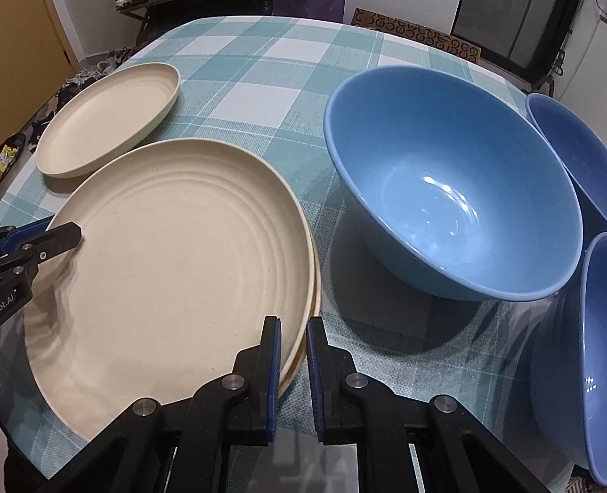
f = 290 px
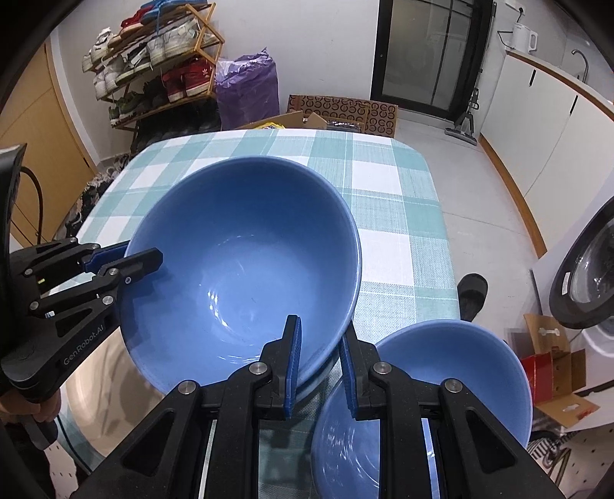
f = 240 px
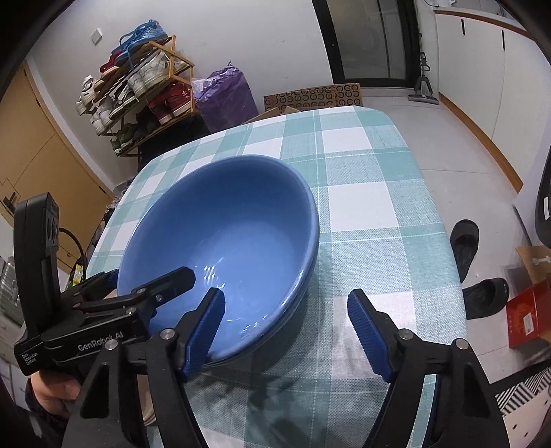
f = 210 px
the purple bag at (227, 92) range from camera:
26.9 inches
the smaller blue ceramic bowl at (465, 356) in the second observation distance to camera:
6.0 inches
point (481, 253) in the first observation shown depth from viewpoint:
7.0 inches
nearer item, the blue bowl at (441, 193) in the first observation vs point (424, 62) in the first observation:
the blue bowl at (441, 193) in the first observation
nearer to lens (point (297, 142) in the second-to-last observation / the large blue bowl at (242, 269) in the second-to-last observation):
the large blue bowl at (242, 269) in the second-to-last observation
